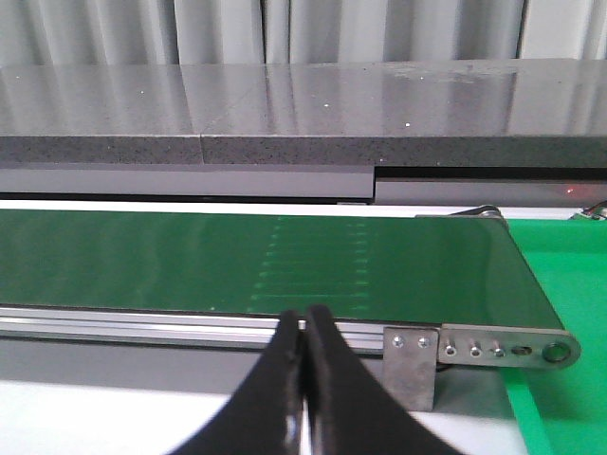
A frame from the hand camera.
**How far apart, point to point, are the point at (540, 47) and the green conveyor belt @ (191, 257)? In millimeters, please.**
About 957 mm

**How far apart, point to point, are the point at (248, 289) and the point at (214, 152)? In millimeters, please.**
About 296 mm

**How far apart, point to point, are the point at (116, 352) and the point at (525, 173)? In millimeters, please.**
About 491 mm

**How far apart, point to point, are the point at (433, 299) and the point at (435, 250)? In millimeters, please.**
About 64 mm

**What is the depth value of the point at (435, 250)? In millimeters, please.**
About 364 mm

**Depth reading at the green conveyor belt @ (191, 257)? In millimeters, please.**
About 372 mm

**please estimate depth for the point at (433, 299)
In millimeters, please.**
About 309 mm

**depth of the point at (540, 47)
In millimeters, please.**
About 1009 mm

